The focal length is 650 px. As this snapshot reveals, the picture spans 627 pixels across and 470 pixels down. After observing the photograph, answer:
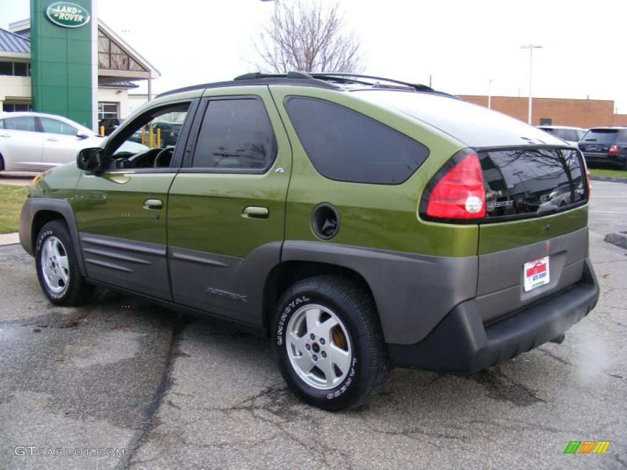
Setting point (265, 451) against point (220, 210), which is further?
point (220, 210)

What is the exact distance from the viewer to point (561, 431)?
136 inches

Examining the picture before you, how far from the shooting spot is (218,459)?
10.2 feet

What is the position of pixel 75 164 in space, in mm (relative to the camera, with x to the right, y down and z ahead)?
(-1969, -580, 5410)

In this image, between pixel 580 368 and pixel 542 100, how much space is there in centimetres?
6549

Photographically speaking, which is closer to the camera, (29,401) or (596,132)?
(29,401)

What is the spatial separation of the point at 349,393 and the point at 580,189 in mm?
1922

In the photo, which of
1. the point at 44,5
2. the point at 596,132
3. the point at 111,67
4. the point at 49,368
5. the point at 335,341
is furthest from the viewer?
the point at 111,67

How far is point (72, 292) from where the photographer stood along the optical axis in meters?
5.45

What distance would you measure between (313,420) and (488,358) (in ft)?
3.28

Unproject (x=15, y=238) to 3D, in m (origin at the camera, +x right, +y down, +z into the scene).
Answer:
(-3.96, 0.04, 8.68)

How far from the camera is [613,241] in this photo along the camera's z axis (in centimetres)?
875

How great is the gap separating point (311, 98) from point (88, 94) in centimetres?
3149

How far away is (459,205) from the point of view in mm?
3117

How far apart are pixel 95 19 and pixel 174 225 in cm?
3204

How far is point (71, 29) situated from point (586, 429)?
109 ft

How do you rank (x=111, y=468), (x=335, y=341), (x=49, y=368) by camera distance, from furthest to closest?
(x=49, y=368) → (x=335, y=341) → (x=111, y=468)

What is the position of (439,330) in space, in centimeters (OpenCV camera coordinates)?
(61, 46, 316)

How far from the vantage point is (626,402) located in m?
3.82

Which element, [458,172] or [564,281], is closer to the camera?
[458,172]

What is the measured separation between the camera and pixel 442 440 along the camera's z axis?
3338 mm

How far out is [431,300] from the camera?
3141 mm

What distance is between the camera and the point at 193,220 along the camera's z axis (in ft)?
13.8
